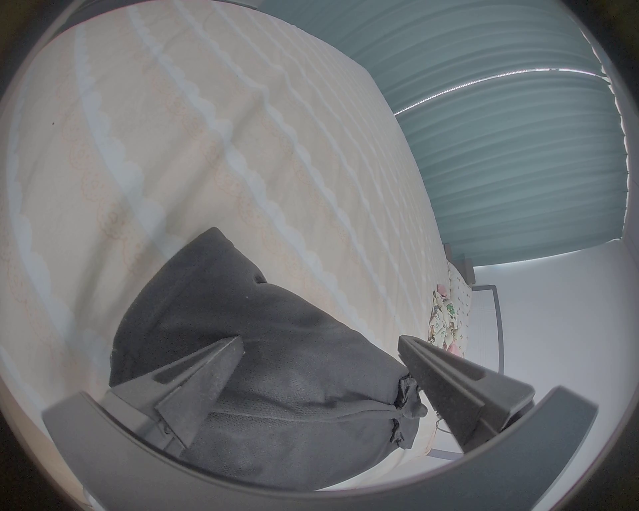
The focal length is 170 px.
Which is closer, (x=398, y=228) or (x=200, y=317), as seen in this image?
(x=200, y=317)

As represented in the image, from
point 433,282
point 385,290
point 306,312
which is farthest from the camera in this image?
point 433,282

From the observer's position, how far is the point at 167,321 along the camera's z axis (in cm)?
7.3

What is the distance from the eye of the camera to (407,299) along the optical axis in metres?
0.36

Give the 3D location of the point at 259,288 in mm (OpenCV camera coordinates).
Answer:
(-40, 22, 113)

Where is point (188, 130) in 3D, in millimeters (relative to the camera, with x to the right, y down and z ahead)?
(-94, -91, 90)

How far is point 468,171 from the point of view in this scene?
1.03m

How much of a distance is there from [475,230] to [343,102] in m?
1.79

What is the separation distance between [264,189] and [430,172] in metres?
1.59

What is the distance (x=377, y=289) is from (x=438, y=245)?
0.99 meters

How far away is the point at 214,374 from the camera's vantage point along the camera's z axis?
6.2 centimetres

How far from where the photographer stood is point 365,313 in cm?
22.1

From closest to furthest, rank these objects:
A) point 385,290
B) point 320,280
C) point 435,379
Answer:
point 435,379
point 320,280
point 385,290

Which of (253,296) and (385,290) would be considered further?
(385,290)

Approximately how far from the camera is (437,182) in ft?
4.04

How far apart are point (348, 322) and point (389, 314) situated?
0.12 meters

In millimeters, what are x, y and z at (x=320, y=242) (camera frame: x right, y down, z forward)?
(2, -14, 178)

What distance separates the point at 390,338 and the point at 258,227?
0.28 meters

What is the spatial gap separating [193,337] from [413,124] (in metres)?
1.61

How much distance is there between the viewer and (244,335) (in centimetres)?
10.1

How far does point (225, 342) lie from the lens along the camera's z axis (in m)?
0.08

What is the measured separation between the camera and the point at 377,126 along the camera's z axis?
0.43 m

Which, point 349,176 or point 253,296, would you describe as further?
point 349,176
